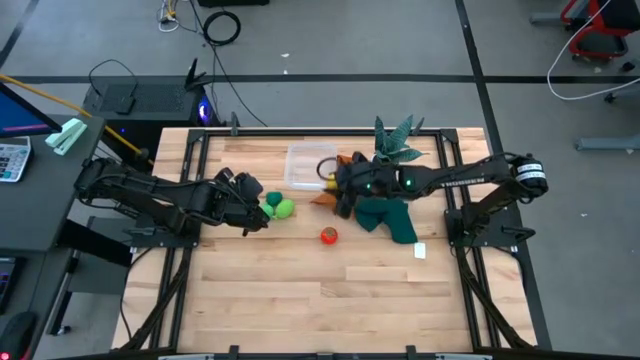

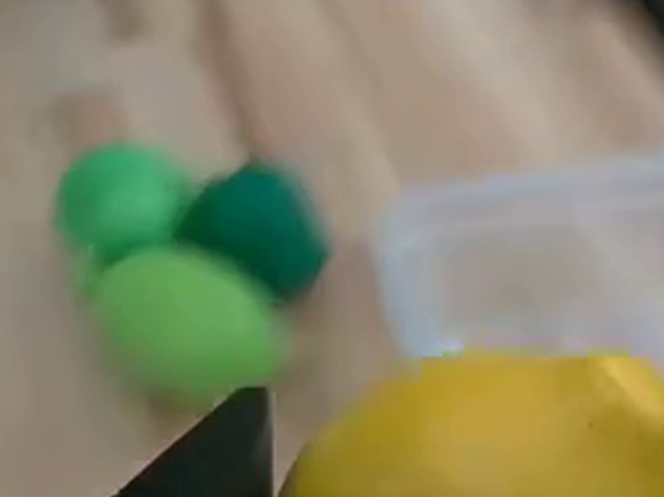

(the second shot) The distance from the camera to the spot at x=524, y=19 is 48 cm.
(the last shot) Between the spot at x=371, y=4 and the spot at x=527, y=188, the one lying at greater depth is the spot at x=371, y=4.
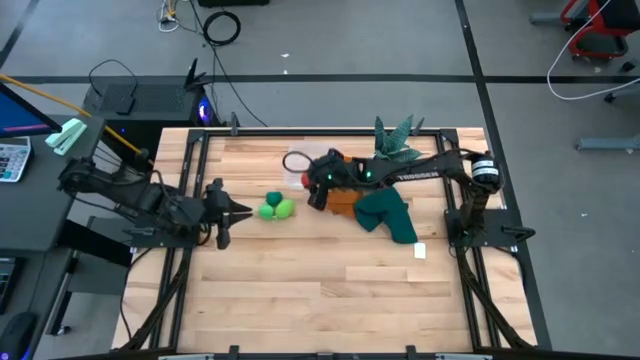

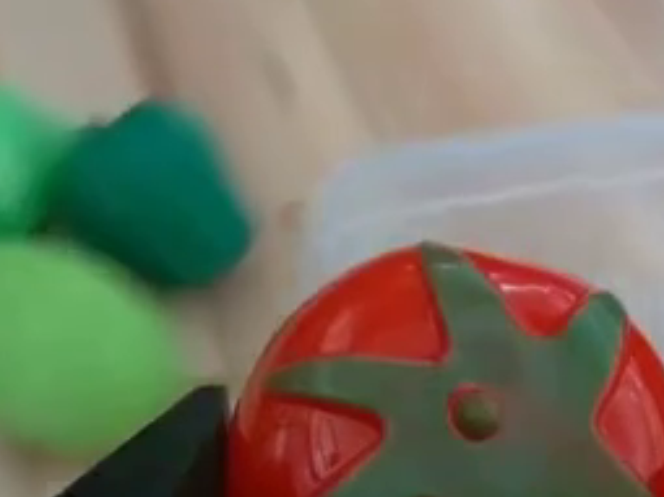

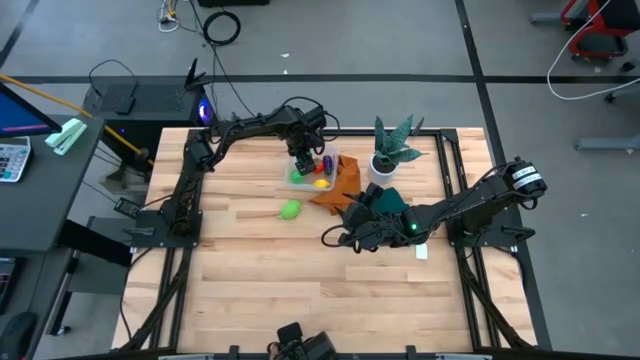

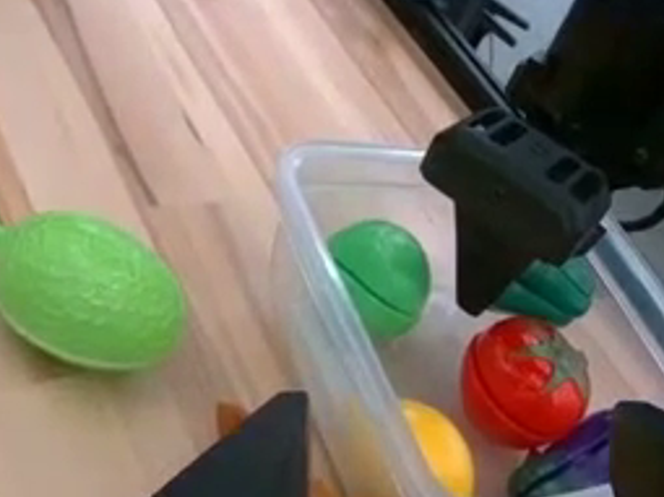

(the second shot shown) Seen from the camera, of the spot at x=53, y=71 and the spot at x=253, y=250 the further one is the spot at x=53, y=71.
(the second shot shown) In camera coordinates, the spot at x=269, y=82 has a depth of 43 cm.
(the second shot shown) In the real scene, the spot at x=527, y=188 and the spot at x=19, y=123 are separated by 24 cm, point to point.
